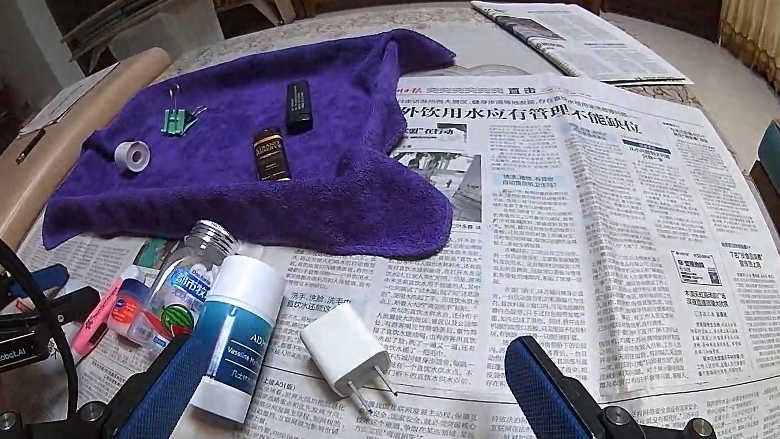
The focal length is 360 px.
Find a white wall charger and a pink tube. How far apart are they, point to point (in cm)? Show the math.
White wall charger: pixel (345, 350), depth ~ 13.7 cm
Pink tube: pixel (95, 326), depth ~ 18.8 cm
Gap across the image ~ 17.2 cm
Depth gap = 18.8 - 13.7 = 5.1 cm
Distance = sqrt(gap across the image**2 + depth gap**2) = sqrt(17.2**2 + 5.1**2) = 17.9 cm
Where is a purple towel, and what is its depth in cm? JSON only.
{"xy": [245, 194], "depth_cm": 19.3}
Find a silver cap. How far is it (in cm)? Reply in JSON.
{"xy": [212, 234], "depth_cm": 19.0}
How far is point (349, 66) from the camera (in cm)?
31.7
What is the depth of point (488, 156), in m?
0.224
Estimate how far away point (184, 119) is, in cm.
32.0
